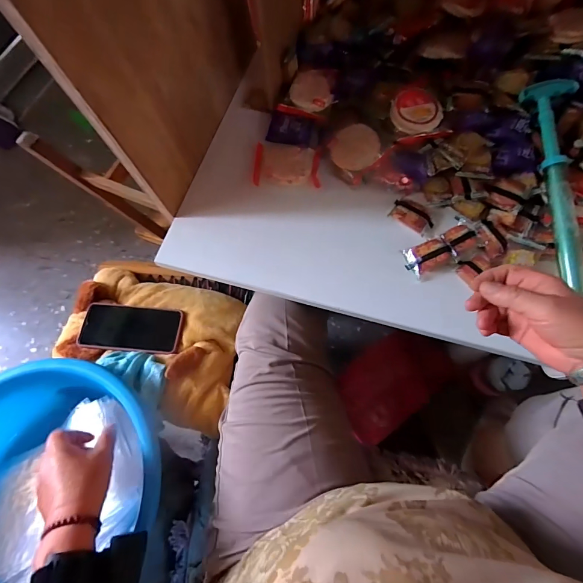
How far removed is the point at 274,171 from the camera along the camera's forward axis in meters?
0.582

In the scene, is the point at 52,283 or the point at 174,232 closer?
the point at 174,232

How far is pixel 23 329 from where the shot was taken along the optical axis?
97.7 cm

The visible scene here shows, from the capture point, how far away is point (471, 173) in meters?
0.527

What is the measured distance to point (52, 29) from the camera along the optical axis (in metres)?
0.330

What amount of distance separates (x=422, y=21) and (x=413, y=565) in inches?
29.92

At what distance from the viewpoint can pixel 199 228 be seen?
0.567m

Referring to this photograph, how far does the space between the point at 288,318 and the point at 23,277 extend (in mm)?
983

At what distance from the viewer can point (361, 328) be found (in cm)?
92.3

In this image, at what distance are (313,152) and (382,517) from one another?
0.536m

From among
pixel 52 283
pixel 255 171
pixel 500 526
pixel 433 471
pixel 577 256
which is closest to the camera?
pixel 500 526

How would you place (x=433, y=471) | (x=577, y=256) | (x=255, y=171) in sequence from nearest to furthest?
(x=577, y=256) → (x=433, y=471) → (x=255, y=171)

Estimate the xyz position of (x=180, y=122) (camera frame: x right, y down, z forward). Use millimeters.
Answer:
(-173, -264, 537)

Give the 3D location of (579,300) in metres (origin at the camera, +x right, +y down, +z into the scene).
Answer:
(0.284, 0.009, 0.340)

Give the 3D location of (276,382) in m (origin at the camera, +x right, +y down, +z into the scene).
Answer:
(-0.020, 0.120, 0.457)

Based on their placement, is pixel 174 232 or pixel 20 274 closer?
pixel 174 232

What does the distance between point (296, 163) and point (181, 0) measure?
274mm

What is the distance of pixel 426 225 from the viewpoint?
0.541 metres

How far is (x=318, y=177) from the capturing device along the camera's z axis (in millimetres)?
583

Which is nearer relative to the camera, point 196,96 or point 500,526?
point 500,526

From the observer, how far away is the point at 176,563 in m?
0.478

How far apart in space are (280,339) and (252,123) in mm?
425

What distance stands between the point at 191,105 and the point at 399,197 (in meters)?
0.366
